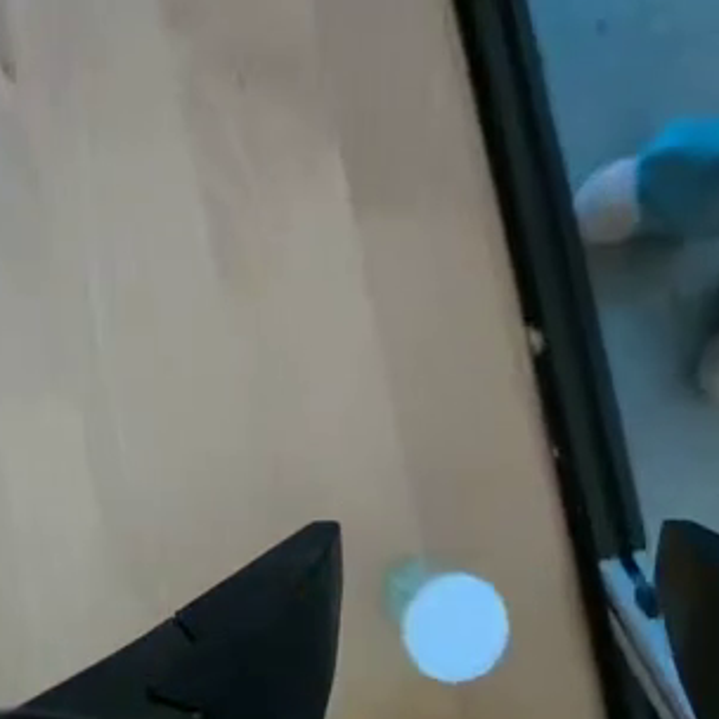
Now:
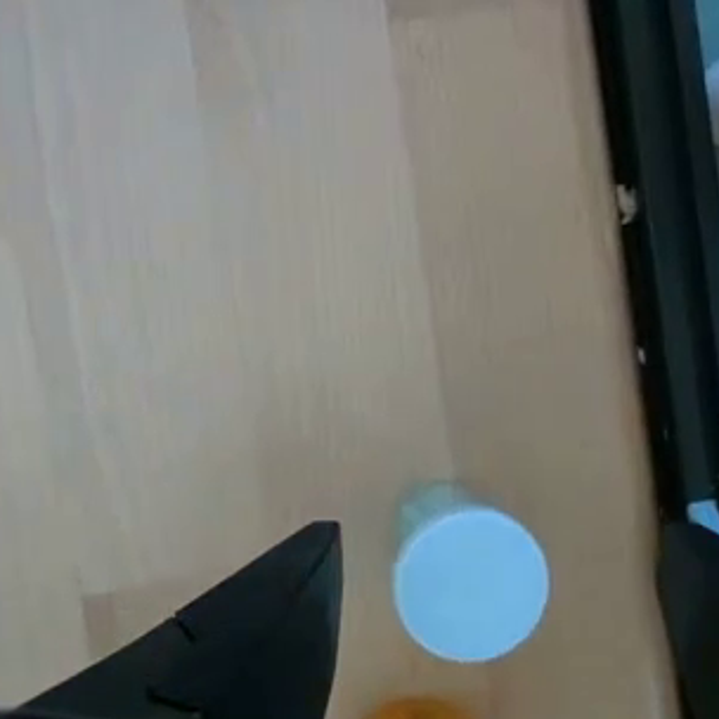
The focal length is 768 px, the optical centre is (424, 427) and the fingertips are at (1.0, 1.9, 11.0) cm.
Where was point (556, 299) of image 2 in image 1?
[491, 414]
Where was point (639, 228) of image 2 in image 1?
[547, 355]
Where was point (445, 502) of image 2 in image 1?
[425, 573]
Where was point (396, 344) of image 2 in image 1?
[374, 456]
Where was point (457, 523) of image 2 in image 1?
[446, 584]
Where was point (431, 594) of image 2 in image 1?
[430, 628]
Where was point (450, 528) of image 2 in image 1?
[442, 588]
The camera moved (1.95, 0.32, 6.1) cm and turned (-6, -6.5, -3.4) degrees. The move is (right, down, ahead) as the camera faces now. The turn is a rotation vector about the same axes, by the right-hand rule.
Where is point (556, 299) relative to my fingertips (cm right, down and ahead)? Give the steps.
Same point in image 1: (491, 414)
Lens distortion: small
Without the rotation = (491, 414) rotated by (6, 6.5, 3.4) degrees = (584, 339)
Shift in y = 339 - 299 = 40 px
Pixels from centre = 339 - 427 = -88 px
Depth = (focal length * move down - pixels from centre * move ahead) / shift = (768 * 0.32 - (-88) * 6.1) / 40 = (245.76 - (-536.8)) / 40 = 782.56 / 40 = 19.6 cm
Right of the camera = (x - centre x) * depth / focal length = (556 - 424) * 19.6 / 768 = 3.4 cm
Down from the camera = (y - centre y) * depth / focal length = (299 - 427) * 19.6 / 768 = -3.3 cm
Offset = (right, down, depth) - fingertips = (3.4, -3.3, 19.6) - (1.0, 1.9, 11.0) = (2.4, -5.2, 8.6) cm
Is that point where the fingertips would close? no
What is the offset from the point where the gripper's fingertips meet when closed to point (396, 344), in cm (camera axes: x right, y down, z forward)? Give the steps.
Same point in image 1: (374, 456)
Lens distortion: small
Without the rotation = (374, 456) rotated by (6, 6.5, 3.4) degrees = (462, 375)
Shift in x = 462 - 396 = 66 px
Pixels from centre = 462 - 424 = 38 px
Depth = (focal length * move right - pixels from centre * move ahead) / shift = (768 * 1.95 - 38 * 6.1) / 66 = (1497.6 - 231.8) / 66 = 1265.8 / 66 = 19.2 cm
Right of the camera = (x - centre x) * depth / focal length = (396 - 424) * 19.2 / 768 = -0.7 cm
Down from the camera = (y - centre y) * depth / focal length = (344 - 427) * 19.2 / 768 = -2.1 cm
Offset = (right, down, depth) - fingertips = (-0.7, -2.1, 19.2) - (1.0, 1.9, 11.0) = (-1.7, -4.0, 8.2) cm
Is that point where the fingertips would close? no
